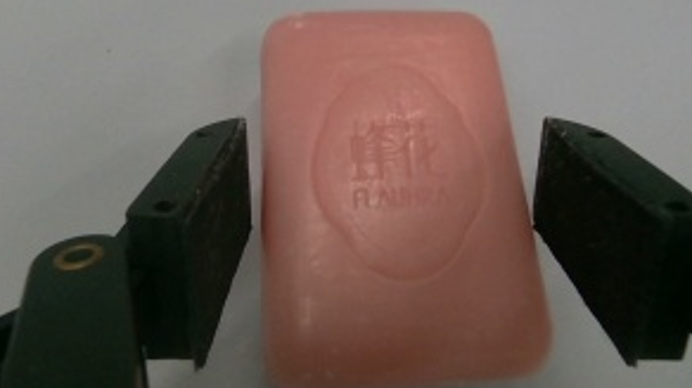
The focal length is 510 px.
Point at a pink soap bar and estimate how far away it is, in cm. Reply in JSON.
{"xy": [404, 292], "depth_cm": 7.7}
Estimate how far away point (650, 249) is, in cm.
6.7
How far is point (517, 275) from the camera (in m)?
0.079
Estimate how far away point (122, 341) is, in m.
0.052
